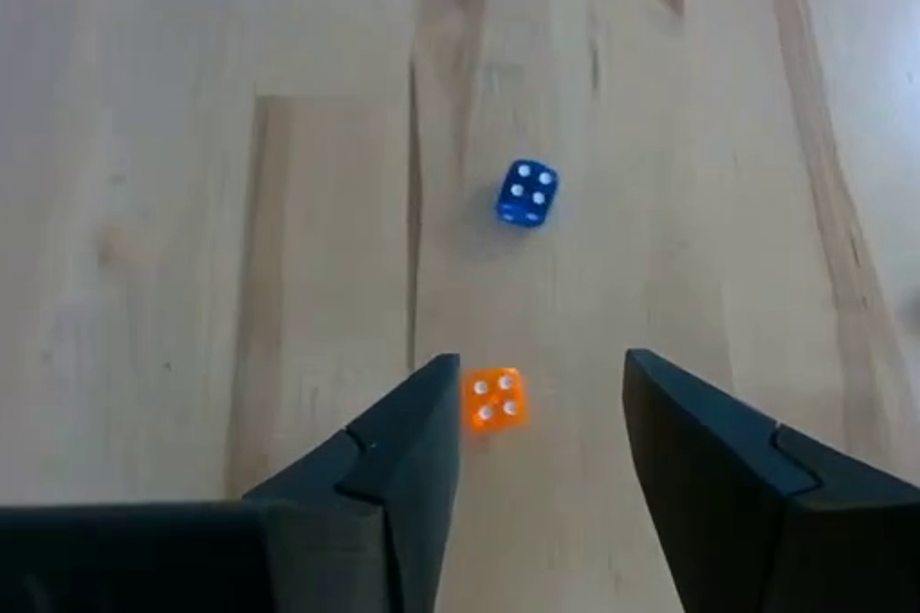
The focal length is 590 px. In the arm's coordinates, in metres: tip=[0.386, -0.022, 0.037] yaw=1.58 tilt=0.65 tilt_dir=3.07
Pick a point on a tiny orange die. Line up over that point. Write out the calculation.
Tiny orange die: pixel (491, 386)
Going straight down, the gripper lands at: (530, 406)
Offset right in the picture ≈ -0.010 m
Offset up in the picture ≈ 0.004 m
Picture right, in the arm's axes = (cos(yaw), sin(yaw)) = (cos(1.58), sin(1.58)) = (-0.009, 1.000)
Picture up, in the arm's axes = (-sin(yaw), cos(yaw)) = (-1.000, -0.009)
Move = offset right × picture right + offset up × picture up = -0.010 × (-0.009, 1.000) + 0.004 × (-1.000, -0.009) = (-0.004, -0.010) m
New position = tip + move = (0.386, -0.022) + (-0.004, -0.010) = (0.382, -0.032) m
Distance to move = √((-0.004)² + (-0.010)²) = 0.011 m
Lined up already (within 0.02 m)? 0.011 < 0.02, so yes
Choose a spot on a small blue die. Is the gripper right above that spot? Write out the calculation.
Small blue die: pixel (527, 195)
Going straight down, the gripper lands at: (530, 406)
Offset right in the picture ≈ -0.002 m
Offset up in the picture ≈ 0.053 m
Picture right, in the arm's axes = (cos(yaw), sin(yaw)) = (cos(1.58), sin(1.58)) = (-0.009, 1.000)
Picture up, in the arm's axes = (-sin(yaw), cos(yaw)) = (-1.000, -0.009)
Move = offset right × picture right + offset up × picture up = -0.002 × (-0.009, 1.000) + 0.053 × (-1.000, -0.009) = (-0.053, -0.002) m
New position = tip + move = (0.386, -0.022) + (-0.053, -0.002) = (0.333, -0.024) m
Distance to move = √((-0.053)² + (-0.002)²) = 0.053 m
Lined up (within 0.02 m)? 0.053 ≥ 0.02, so no
